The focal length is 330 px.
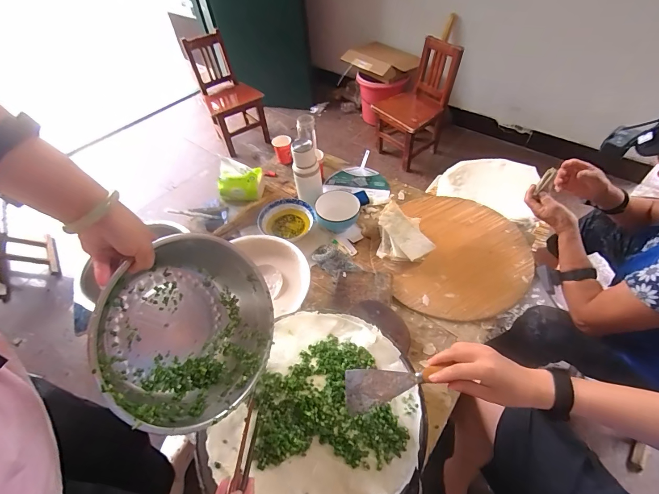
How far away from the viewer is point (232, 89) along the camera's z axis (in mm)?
2190

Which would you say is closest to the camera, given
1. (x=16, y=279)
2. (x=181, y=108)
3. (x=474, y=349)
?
(x=474, y=349)

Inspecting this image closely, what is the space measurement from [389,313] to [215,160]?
1.982m

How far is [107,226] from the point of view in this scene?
376 mm

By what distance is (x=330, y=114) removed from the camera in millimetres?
2456

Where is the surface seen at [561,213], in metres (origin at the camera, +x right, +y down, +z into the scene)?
(0.571, -0.083, 0.797)

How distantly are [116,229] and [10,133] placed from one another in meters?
0.126

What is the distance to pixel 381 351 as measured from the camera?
0.596 m

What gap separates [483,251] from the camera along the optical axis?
94.5 centimetres

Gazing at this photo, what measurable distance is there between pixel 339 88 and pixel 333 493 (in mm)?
2767

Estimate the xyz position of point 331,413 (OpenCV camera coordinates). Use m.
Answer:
(0.003, 0.277, 0.538)

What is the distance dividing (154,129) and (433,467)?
2455 mm

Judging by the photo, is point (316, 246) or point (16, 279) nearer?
point (316, 246)

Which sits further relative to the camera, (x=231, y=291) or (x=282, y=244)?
(x=282, y=244)

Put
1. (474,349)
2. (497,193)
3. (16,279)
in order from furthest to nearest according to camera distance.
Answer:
(16,279)
(497,193)
(474,349)

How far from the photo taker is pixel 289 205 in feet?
3.502

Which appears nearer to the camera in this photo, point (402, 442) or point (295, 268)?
point (402, 442)

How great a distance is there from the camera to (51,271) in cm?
175.2

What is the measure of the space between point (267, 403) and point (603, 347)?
31.81 inches

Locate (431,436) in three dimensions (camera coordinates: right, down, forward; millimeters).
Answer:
(209, 389, 657)

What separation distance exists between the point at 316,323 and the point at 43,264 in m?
1.796

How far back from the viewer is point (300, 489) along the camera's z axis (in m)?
0.478

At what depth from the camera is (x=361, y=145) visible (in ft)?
7.398
